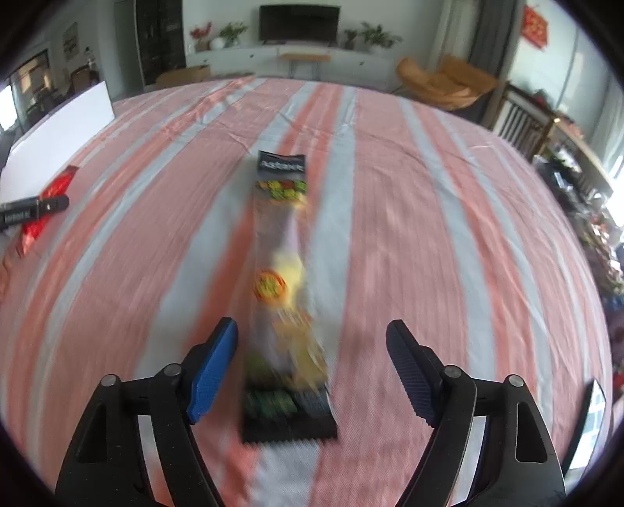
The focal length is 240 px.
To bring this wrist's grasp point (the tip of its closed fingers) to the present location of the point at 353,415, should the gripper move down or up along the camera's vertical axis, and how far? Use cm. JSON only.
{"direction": "down", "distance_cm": 4.1}

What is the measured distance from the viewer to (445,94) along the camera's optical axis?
117.3 centimetres

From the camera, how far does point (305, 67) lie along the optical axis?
6.427ft

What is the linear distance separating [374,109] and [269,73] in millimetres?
2547

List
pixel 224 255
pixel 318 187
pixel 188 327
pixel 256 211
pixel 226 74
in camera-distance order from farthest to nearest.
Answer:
1. pixel 226 74
2. pixel 318 187
3. pixel 256 211
4. pixel 224 255
5. pixel 188 327

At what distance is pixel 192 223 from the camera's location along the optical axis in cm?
16.0

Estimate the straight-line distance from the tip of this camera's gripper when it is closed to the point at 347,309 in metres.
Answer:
0.022

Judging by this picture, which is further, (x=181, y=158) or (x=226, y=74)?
(x=226, y=74)

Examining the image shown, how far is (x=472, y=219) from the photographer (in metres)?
0.188

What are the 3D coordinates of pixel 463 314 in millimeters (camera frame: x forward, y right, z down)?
(133, 103, 37)

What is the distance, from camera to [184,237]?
0.153 m

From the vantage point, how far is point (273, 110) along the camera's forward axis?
287 mm

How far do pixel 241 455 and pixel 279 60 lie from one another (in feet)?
9.469

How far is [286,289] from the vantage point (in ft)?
0.412

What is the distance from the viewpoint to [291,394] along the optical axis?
0.097 meters

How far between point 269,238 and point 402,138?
0.234 m

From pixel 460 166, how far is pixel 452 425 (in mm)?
302

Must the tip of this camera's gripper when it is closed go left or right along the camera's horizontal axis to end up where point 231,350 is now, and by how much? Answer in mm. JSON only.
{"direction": "left", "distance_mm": 38}

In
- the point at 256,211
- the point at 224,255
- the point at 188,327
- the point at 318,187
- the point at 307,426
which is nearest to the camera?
the point at 307,426

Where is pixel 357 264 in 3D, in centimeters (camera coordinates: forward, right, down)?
(15.0, 3.1, 0.4)

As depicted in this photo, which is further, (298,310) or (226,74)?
(226,74)

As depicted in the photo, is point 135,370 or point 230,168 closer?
point 135,370

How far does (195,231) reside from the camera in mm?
156

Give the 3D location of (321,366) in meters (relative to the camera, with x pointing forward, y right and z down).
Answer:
(0.107, 0.006, 0.052)

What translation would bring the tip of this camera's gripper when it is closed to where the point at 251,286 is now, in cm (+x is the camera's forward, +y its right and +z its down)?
(0.7, -3.4, -2.0)

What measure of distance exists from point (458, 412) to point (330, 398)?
0.227 ft

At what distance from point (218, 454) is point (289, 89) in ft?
1.600
